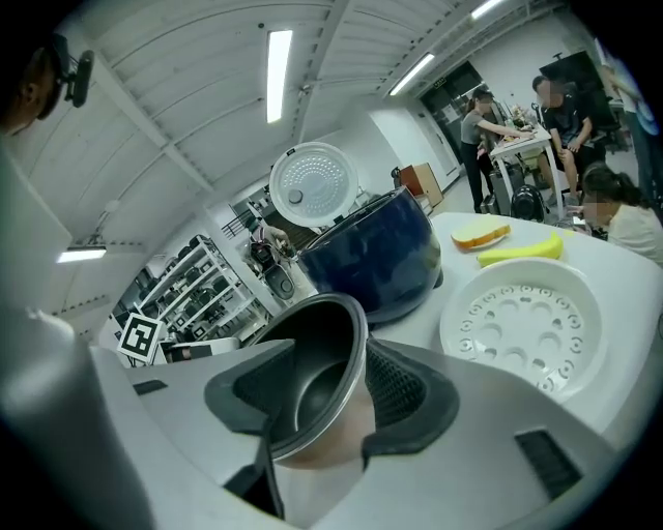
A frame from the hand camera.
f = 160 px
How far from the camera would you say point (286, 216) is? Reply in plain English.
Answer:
The camera is separated from point (286, 216) by 45.2 centimetres.
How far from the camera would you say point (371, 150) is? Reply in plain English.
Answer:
The camera is separated from point (371, 150) by 293.7 centimetres.
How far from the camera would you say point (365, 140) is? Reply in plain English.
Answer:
The camera is separated from point (365, 140) by 286.7 centimetres.
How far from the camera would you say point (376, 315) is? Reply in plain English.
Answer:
The camera is separated from point (376, 315) by 26.1 centimetres.
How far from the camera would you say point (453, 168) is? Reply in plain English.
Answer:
The camera is separated from point (453, 168) by 315.6 centimetres.
